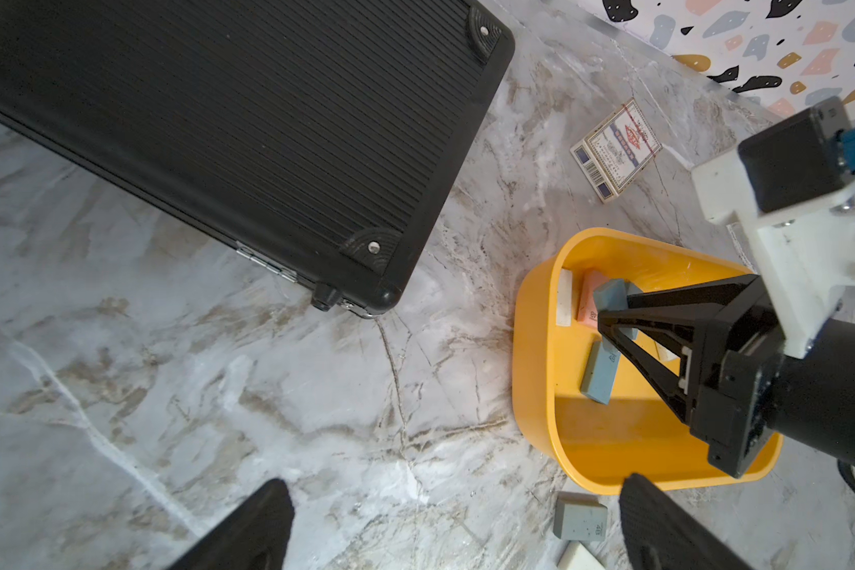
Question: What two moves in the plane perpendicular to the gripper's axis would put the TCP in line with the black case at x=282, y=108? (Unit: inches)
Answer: Left: 3.5 inches / up: 3.5 inches

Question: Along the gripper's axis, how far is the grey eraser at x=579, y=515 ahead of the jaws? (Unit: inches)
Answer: 4.2 inches

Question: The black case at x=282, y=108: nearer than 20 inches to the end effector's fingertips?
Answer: Yes

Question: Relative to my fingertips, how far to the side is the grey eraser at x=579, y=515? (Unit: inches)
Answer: Right: 3.8 inches

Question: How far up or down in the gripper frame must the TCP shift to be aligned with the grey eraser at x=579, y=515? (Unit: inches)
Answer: Down: 6.9 inches

